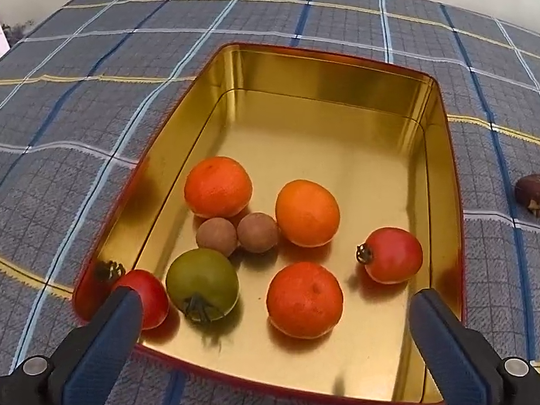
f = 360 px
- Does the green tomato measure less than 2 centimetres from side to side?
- no
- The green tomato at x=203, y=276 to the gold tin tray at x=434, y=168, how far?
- 17.0 centimetres
